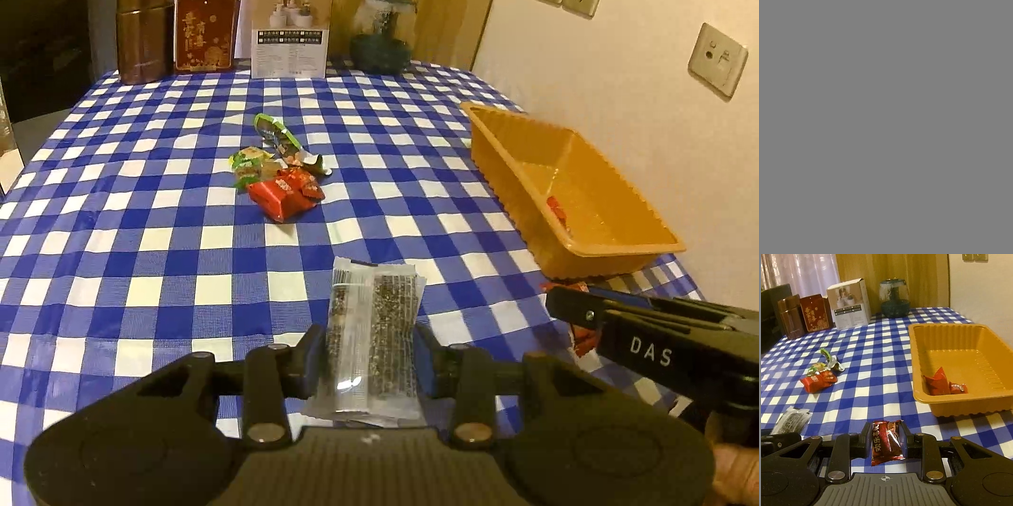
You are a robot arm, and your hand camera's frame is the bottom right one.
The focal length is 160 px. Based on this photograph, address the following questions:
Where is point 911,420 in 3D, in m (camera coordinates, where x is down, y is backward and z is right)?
(0.063, -0.251, 0.038)

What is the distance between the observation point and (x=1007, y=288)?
1.075 ft

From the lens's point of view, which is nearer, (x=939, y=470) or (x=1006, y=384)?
(x=939, y=470)

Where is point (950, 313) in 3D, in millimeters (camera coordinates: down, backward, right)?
(-293, -660, 280)

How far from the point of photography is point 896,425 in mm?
135

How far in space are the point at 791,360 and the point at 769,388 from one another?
14.2 centimetres

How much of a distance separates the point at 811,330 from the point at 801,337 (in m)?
0.06

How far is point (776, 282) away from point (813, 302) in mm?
1203

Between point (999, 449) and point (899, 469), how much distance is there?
144 mm

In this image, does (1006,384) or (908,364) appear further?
(908,364)

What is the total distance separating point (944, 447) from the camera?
0.272ft

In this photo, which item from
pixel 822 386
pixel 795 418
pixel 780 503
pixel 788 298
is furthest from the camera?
pixel 788 298

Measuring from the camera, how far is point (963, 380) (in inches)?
12.28

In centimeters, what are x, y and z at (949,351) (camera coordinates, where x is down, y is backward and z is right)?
(-7.3, -40.5, 15.8)

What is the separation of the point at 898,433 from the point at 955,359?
30.1 centimetres

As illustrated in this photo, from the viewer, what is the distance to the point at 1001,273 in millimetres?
324

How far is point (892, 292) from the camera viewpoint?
0.60 meters

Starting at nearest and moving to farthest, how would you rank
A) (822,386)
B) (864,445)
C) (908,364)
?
(864,445)
(822,386)
(908,364)

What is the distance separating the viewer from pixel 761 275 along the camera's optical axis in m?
1.08

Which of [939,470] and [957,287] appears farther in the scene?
[957,287]

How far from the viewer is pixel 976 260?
415 millimetres

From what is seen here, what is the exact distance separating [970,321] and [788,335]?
773 millimetres

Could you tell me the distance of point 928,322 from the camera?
0.59 metres
